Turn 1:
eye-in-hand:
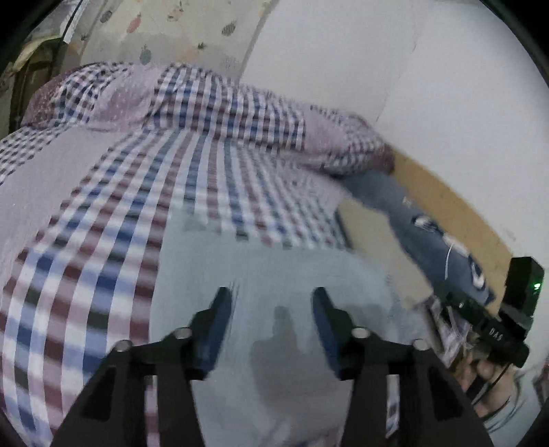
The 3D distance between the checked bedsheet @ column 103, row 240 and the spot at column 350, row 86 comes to 1.577 m.
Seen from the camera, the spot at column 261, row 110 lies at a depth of 0.730 m.
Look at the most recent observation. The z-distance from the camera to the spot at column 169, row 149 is 0.519 m.
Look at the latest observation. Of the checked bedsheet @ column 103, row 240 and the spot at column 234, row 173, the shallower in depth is the checked bedsheet @ column 103, row 240.
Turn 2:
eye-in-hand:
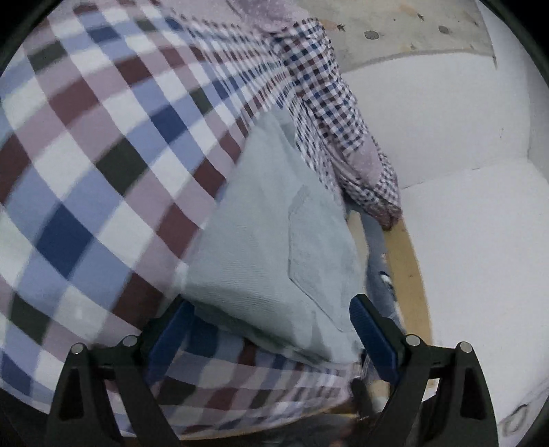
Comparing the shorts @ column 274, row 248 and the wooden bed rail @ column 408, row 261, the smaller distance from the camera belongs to the shorts.
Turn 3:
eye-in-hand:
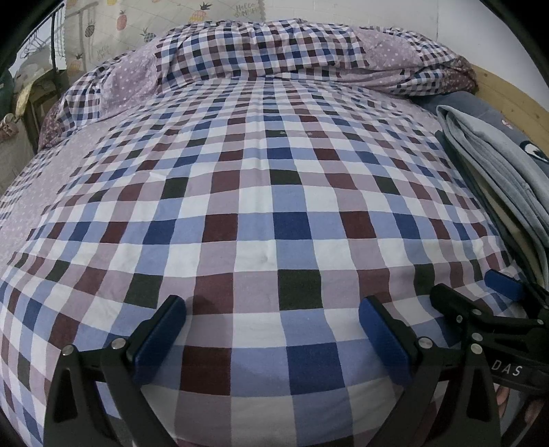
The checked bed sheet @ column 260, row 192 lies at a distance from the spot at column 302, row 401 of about 0.143 m.
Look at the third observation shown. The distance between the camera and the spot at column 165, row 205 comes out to 0.157 m.
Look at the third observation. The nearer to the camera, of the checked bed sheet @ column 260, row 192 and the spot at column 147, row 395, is the spot at column 147, row 395.
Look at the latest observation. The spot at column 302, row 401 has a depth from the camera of 0.075 m.
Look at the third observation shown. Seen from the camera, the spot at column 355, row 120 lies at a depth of 0.286 m.
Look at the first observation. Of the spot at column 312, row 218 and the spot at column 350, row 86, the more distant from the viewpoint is the spot at column 350, row 86.
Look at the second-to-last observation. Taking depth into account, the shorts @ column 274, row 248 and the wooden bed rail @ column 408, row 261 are 1.314 m apart.
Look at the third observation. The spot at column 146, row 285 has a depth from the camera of 0.112 m.
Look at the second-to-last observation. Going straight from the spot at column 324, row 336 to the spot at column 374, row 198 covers 1.087 m.
